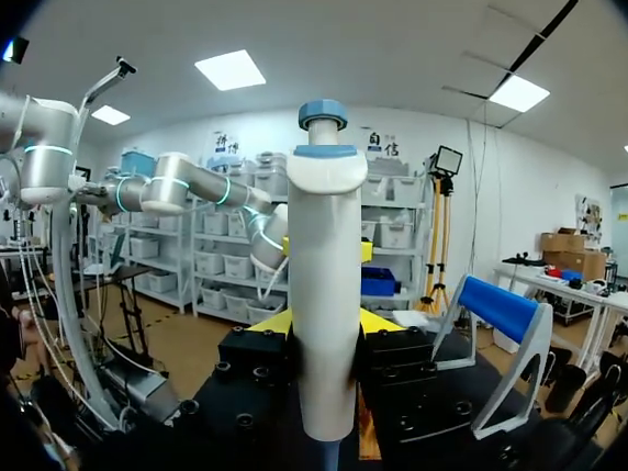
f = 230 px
Between point [288, 56] and point [436, 148], which is further from where the shot was taken? -> Between point [436, 148] and point [288, 56], the object deeper in the scene is point [436, 148].
Depth estimate for point [496, 378], please. -> The range from the camera to point [496, 378] is 0.37 m.
Find the depth of point [257, 281]. -> In this image, the depth of point [257, 281] is roughly 2.20 m.
Point [288, 56] to point [450, 260], how far? -> The distance separating point [288, 56] and point [450, 260] is roughly 2.76 m.
Nearer to camera: point [389, 62], or point [450, 260]? -> In the depth comparison of point [389, 62] and point [450, 260], the closer one is point [389, 62].
